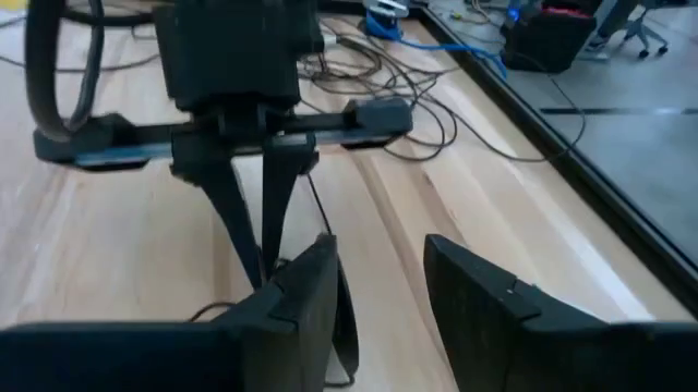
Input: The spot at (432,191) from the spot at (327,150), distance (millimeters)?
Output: 95 millimeters
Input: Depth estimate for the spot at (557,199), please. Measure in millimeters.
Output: 311 millimeters
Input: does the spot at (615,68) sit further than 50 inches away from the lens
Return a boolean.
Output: True
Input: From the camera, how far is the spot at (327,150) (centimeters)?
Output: 30.6 centimeters
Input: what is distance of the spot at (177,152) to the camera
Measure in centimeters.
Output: 17.0 centimeters
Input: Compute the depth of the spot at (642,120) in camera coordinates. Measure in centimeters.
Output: 225.5 centimeters
